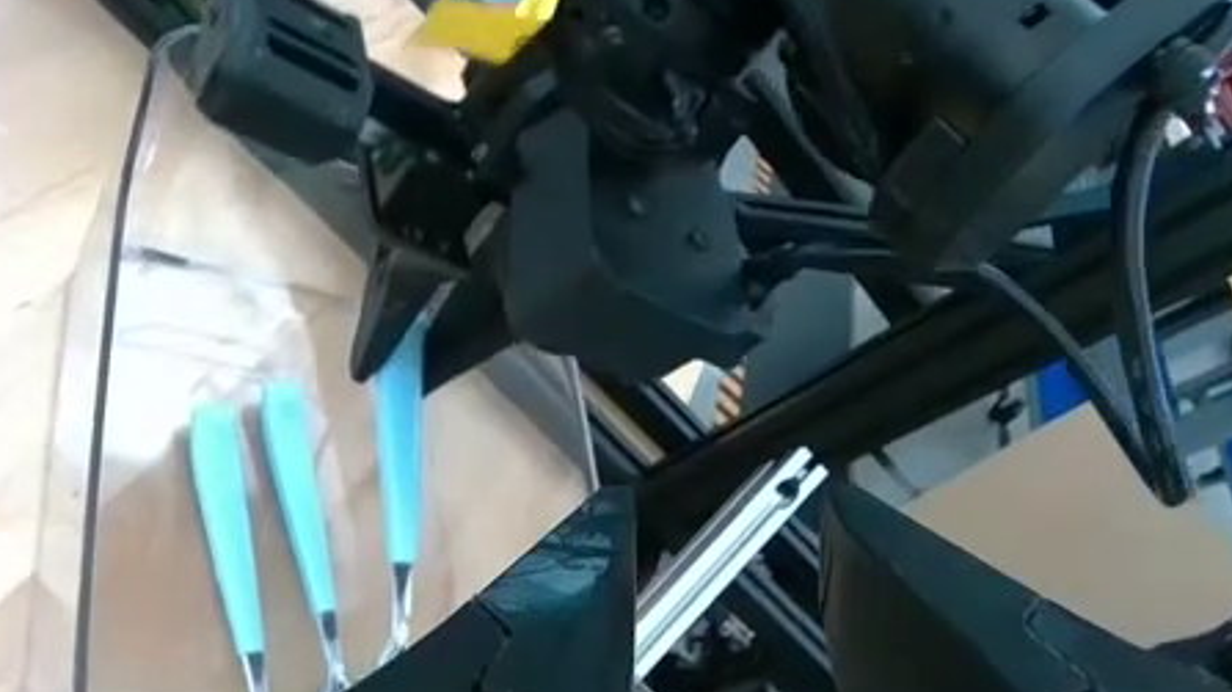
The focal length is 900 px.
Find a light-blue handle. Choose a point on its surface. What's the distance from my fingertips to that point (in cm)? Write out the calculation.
Where the fingertips would meet: at (716, 531), depth ≈ 11.0 cm
Light-blue handle: at (285, 412), depth ≈ 34.2 cm
Forward = object depth - fingertip depth = 34.2 - 11.0 = 23.2 cm
Right of the fingertips ≈ -14.4 cm
Down from the fingertips ≈ -0.5 cm
Straight-line distance = sqrt(forward^2 + right^2 + down^2) = sqrt(23.2^2 + (-14.4)^2 + (-0.5)^2) = 27.3 cm
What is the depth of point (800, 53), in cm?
19.5
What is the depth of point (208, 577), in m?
0.303
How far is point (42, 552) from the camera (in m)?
0.272
